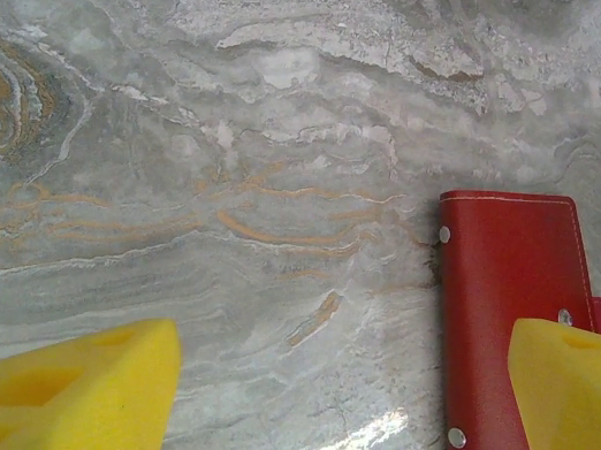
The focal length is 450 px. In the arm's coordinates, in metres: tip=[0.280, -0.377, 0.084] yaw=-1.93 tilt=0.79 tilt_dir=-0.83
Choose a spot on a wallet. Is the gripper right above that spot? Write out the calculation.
Wallet: at (512, 265)
Spot straight below the gripper: (262, 321)
Offset right in the image: about 0.091 m
Offset up in the image: about 0.019 m
Image right, in the arm's axes = (cos(yaw), sin(yaw)) = (cos(-1.93), sin(-1.93)) = (-0.352, -0.936)
Image up, in the arm's axes = (-sin(yaw), cos(yaw)) = (0.936, -0.352)
Move = offset right * image right + offset up * image up = 0.091 * (-0.352, -0.936) + 0.019 * (0.936, -0.352) = (-0.014, -0.092) m
New position = tip + move = (0.280, -0.377) + (-0.014, -0.092) = (0.266, -0.469) m
Length of the move = sqrt((-0.014)^2 + (-0.092)^2) = 0.093 m
Lined up (within 0.02 m)? 0.093 >= 0.02, so no
